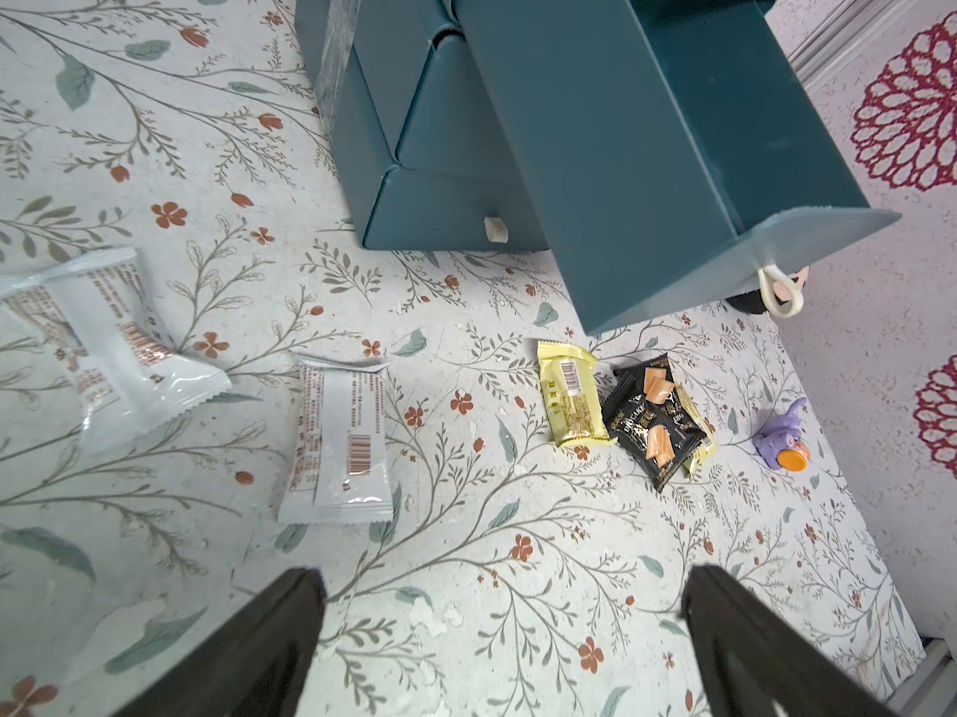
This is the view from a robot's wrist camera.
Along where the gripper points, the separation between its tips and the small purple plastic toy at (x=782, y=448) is 28.1 cm.
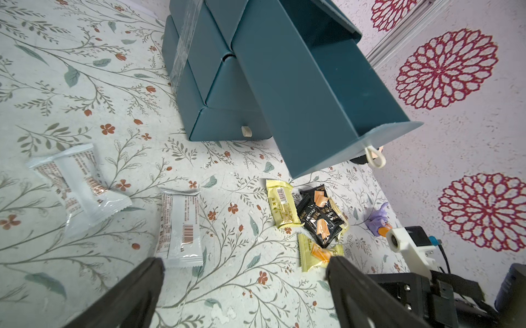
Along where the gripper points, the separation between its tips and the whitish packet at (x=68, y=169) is 9.7 cm.
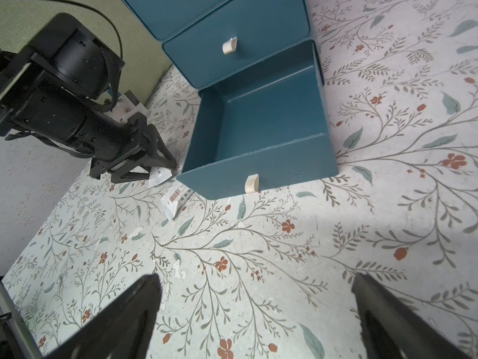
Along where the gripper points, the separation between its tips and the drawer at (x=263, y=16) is 22.8 cm.
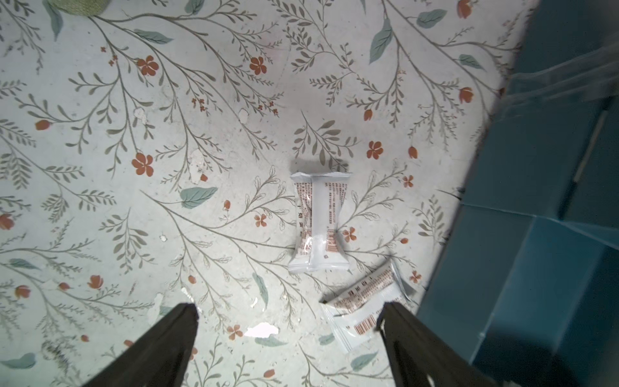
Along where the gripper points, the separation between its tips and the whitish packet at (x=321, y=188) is 10.7 cm.
